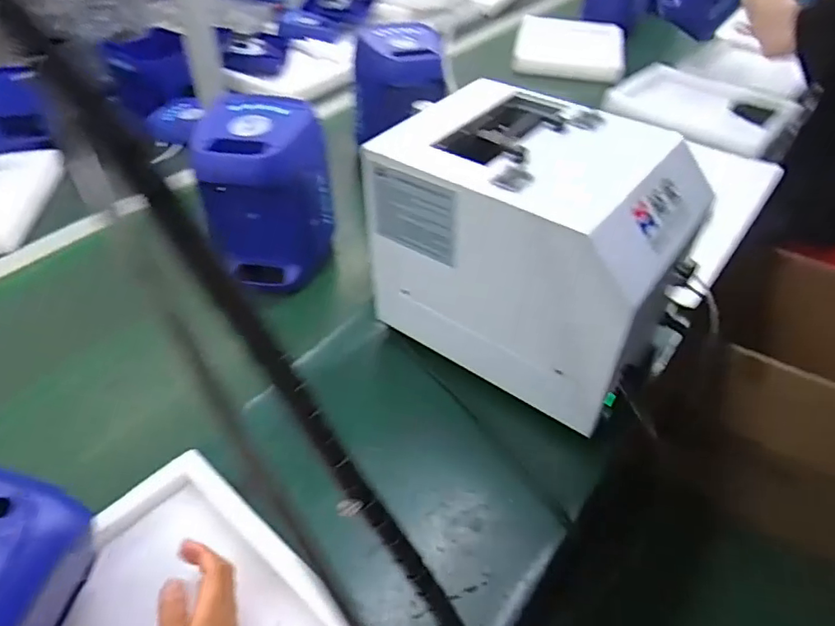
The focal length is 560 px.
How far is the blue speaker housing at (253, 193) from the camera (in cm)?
83.1
